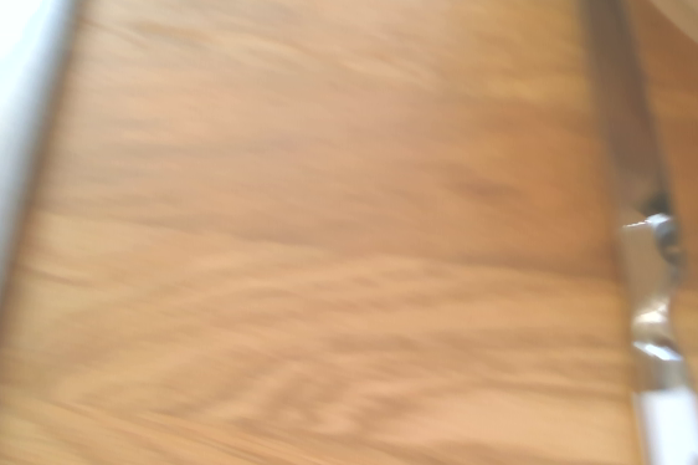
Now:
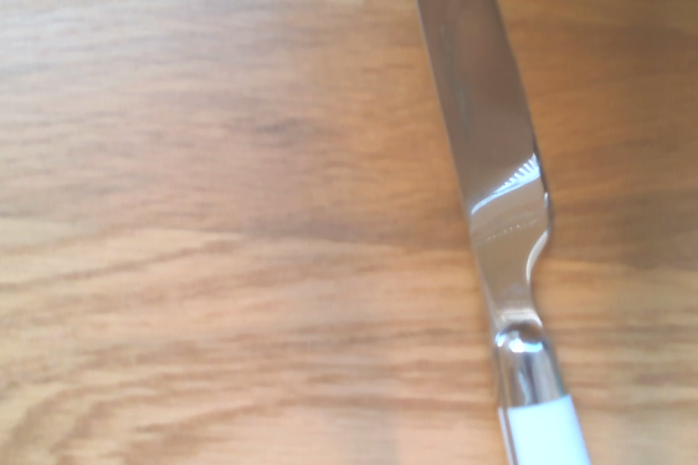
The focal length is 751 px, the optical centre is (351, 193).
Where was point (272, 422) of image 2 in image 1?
[466, 398]
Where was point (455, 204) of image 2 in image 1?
[605, 253]
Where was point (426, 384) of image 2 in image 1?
[578, 381]
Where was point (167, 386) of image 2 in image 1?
[392, 366]
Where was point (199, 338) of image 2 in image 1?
[416, 335]
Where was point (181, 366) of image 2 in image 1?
[403, 353]
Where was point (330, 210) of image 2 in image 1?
[514, 251]
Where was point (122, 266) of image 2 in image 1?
[365, 280]
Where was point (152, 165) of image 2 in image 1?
[389, 210]
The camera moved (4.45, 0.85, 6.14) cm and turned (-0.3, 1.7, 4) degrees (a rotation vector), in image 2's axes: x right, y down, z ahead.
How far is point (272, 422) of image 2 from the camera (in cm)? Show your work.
In image 1: (466, 398)
Lens distortion: small
Without the rotation = (466, 398) rotated by (0.3, -1.7, -4) degrees = (457, 385)
Disparity in x = 457 - 272 = 185 px
Pixels from centre = 457 - 351 = 106 px
Depth = (focal length · move right - pixels from centre · move ahead) / disparity = (751 · 4.45 - 106 · 6.14) / 185 = (3341.95 - 650.84) / 185 = 2691.11 / 185 = 14.5 cm
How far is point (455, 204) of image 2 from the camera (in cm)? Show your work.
In image 1: (605, 253)
Lens distortion: small
Without the rotation = (605, 253) rotated by (0.3, -1.7, -4) degrees = (584, 232)
Disparity in x = 584 - 455 = 129 px
Pixels from centre = 584 - 351 = 233 px
Depth = (focal length · move right - pixels from centre · move ahead) / disparity = (751 · 4.45 - 233 · 6.14) / 129 = (3341.95 - 1430.62) / 129 = 1911.33 / 129 = 14.8 cm
